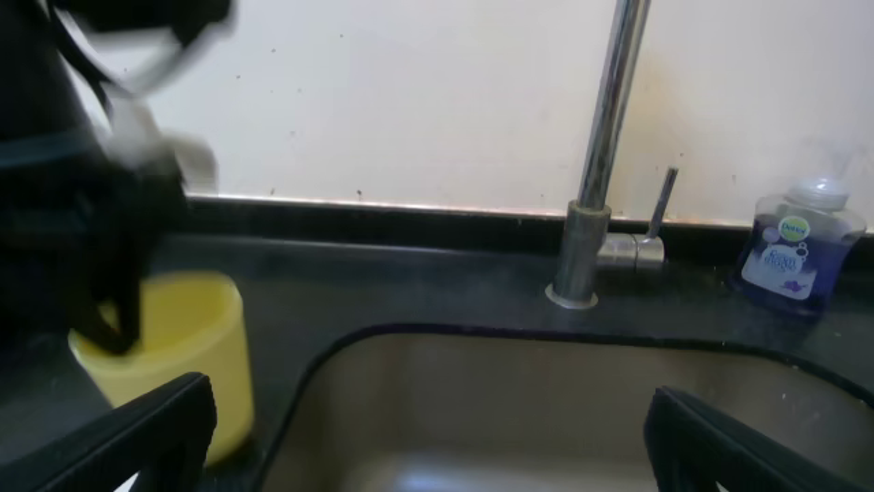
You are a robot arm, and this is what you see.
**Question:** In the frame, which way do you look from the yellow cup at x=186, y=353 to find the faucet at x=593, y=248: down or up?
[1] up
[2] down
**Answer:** [1]

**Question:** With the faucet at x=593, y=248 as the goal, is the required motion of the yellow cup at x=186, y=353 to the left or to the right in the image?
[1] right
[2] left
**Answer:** [1]

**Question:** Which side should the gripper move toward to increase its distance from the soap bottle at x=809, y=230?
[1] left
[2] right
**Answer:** [1]

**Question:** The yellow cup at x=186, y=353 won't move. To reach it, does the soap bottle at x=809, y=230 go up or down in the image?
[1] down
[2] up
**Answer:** [1]

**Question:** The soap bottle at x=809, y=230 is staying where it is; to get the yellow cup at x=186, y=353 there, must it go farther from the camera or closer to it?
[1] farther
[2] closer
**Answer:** [1]

